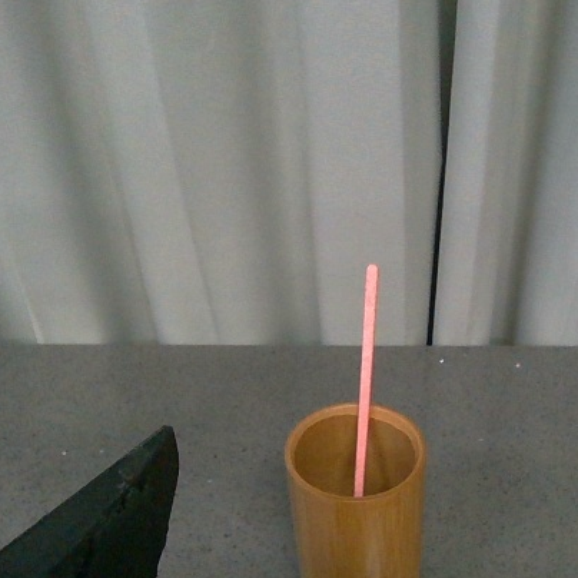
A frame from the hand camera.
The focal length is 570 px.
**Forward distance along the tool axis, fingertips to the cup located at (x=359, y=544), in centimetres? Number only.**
12.8

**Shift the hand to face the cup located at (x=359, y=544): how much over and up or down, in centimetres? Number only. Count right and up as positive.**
(-0.5, -19.0)

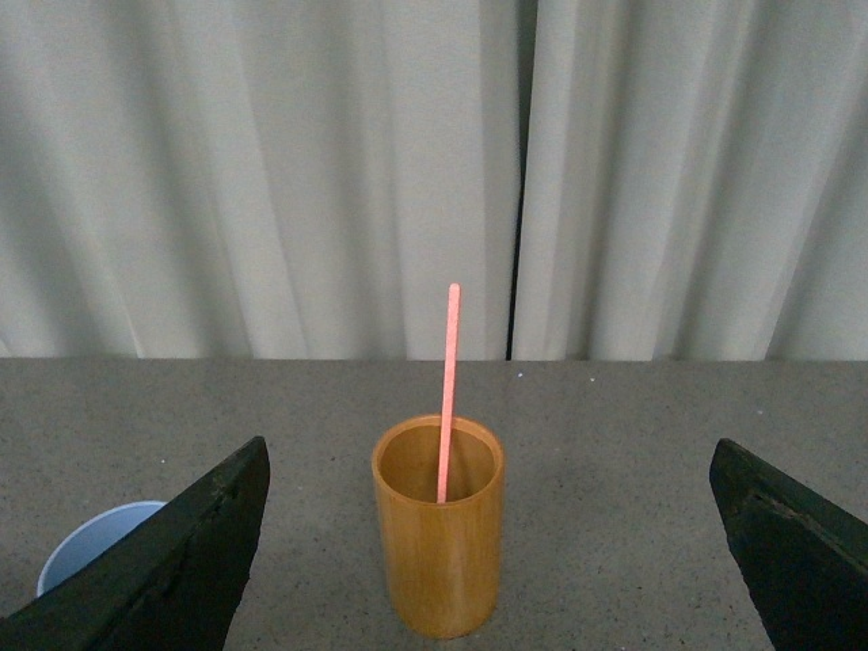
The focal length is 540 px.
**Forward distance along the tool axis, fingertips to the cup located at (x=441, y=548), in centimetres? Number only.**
12.8

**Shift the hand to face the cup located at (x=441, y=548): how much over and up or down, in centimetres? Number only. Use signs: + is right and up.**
(-0.5, -19.1)

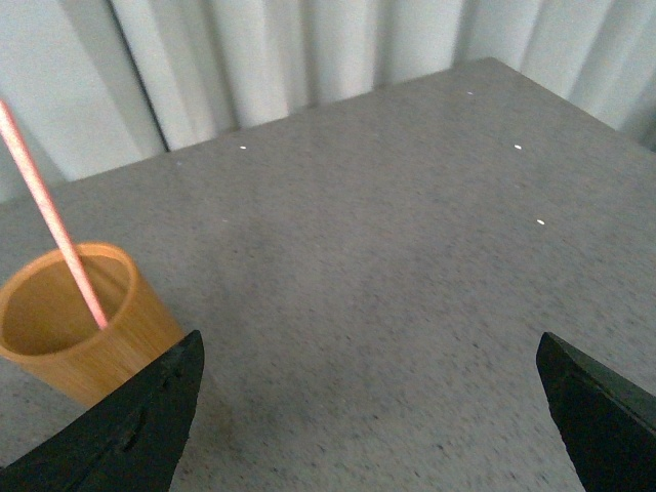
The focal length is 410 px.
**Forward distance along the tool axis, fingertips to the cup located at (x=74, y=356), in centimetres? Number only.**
7.5

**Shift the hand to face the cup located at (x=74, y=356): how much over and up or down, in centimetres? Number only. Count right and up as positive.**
(-13.7, -7.9)

